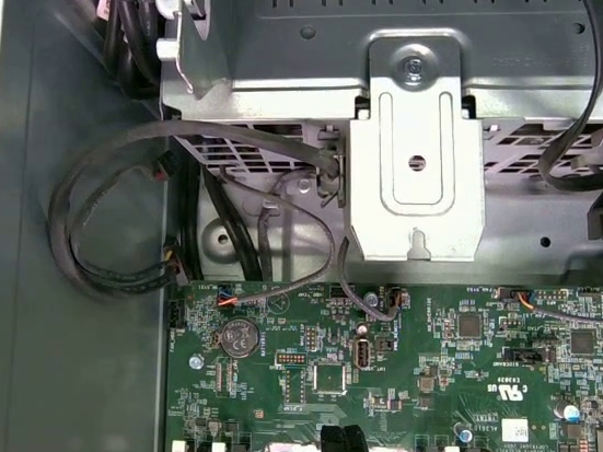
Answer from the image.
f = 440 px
### I want to know how far the spot at [391, 12] is from the camera. A rough figure will do.
around 15 cm

### depth of the spot at [102, 361]
A rough figure will do.
around 17 cm

### Is it the spot at [13, 21] or the spot at [371, 102] that's closer to the camera?
the spot at [13, 21]

### Compared with the spot at [19, 143], is the spot at [367, 424] closer to the camera?
no

### Tell me the distance from the viewpoint to the spot at [465, 232]. A rough figure will do.
around 15 cm

### Please estimate how far the spot at [19, 143] lies from the spot at [367, 424]. A rough figure will do.
around 20 cm

### Judging from the image, how far is the spot at [391, 12] from the spot at [465, 232]? A rough figure will do.
around 8 cm

